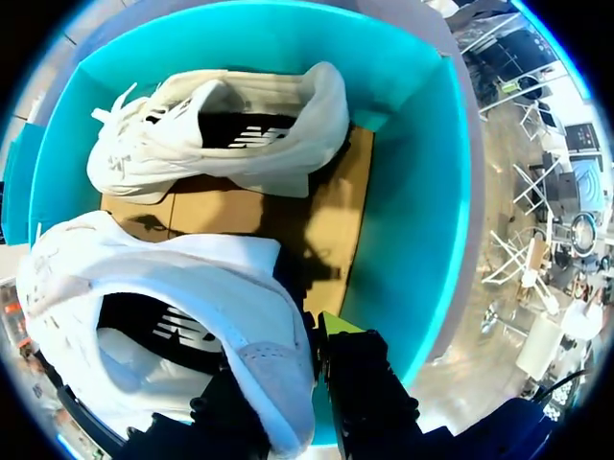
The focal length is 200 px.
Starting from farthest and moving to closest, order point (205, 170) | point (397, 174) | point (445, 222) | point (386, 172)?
point (386, 172), point (397, 174), point (205, 170), point (445, 222)

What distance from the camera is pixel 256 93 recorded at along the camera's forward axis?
12.7cm

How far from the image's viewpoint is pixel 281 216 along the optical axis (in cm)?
20.5

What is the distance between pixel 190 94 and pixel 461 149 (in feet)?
0.57

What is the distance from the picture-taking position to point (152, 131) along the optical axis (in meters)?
0.10

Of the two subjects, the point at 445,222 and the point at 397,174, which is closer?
the point at 445,222

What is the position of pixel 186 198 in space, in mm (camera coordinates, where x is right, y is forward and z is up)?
(-130, 193, 40)

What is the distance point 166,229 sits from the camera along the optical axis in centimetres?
19.2

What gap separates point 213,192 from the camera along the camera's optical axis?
0.20 meters

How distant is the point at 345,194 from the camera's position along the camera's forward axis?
0.21 metres

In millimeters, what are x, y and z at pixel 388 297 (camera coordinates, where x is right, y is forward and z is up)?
(60, 134, -46)

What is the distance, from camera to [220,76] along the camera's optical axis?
0.323ft

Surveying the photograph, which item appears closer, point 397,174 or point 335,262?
point 397,174

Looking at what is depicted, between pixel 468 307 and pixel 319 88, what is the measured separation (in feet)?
1.26

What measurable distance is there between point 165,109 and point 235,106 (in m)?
0.06

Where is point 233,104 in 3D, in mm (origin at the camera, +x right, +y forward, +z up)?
(-63, 143, 114)

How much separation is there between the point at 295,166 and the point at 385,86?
0.11 m

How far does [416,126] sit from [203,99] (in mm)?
148

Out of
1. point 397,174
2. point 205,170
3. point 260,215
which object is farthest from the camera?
point 260,215

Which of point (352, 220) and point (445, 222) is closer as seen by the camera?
point (445, 222)

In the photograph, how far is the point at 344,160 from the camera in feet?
0.68

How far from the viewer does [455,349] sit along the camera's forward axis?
26.0cm

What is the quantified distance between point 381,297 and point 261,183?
0.465 ft
